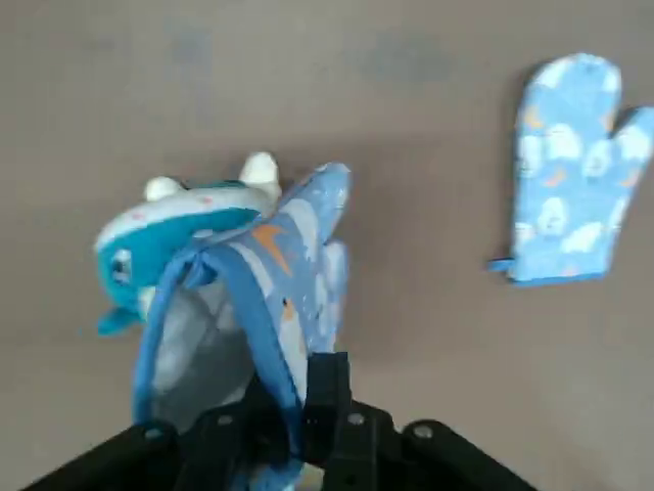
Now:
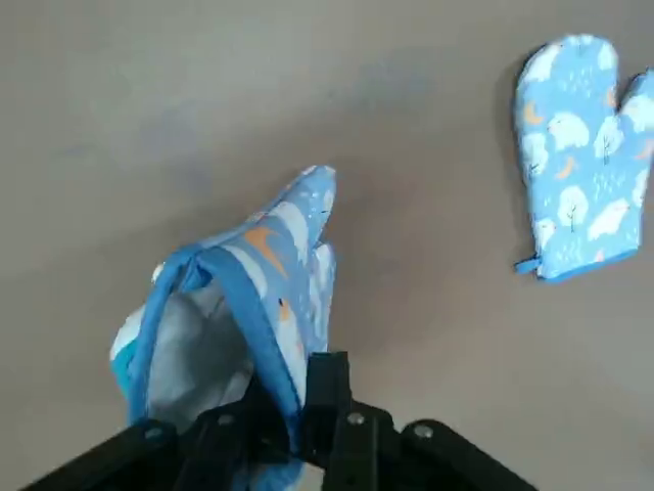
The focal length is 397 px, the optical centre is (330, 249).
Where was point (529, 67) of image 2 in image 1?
[539, 72]
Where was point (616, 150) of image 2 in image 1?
[603, 173]
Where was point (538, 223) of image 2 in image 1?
[517, 224]
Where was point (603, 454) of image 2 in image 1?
[533, 470]
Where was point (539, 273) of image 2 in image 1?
[509, 274]
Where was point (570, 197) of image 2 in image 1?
[552, 208]
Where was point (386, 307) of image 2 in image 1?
[360, 274]
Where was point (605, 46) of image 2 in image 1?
[612, 71]
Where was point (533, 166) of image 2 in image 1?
[524, 168]
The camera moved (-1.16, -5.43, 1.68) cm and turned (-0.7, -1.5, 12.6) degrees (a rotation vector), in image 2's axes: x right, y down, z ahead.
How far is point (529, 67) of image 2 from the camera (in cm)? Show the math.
Same point in image 1: (539, 72)
Lens distortion: small
Without the rotation = (539, 72) rotated by (0.7, 1.5, -12.6) degrees = (508, 20)
Shift in y = 20 - 67 = -47 px
Pixels from centre = 20 - 249 = -229 px
Depth = (focal length × move down - pixels from centre × move ahead) / shift = (397 × (-5.43) - (-229) × 1.68) / (-47) = (-2155.71 - (-384.72)) / (-47) = -1770.99 / (-47) = 37.7 cm
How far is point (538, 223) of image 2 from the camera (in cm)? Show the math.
Same point in image 1: (517, 224)
Lens distortion: small
Without the rotation = (517, 224) rotated by (0.7, 1.5, -12.6) degrees = (519, 177)
Shift in y = 177 - 223 = -46 px
Pixels from centre = 177 - 249 = -72 px
Depth = (focal length × move down - pixels from centre × move ahead) / shift = (397 × (-5.43) - (-72) × 1.68) / (-46) = (-2155.71 - (-120.96)) / (-46) = -2034.75 / (-46) = 44.2 cm
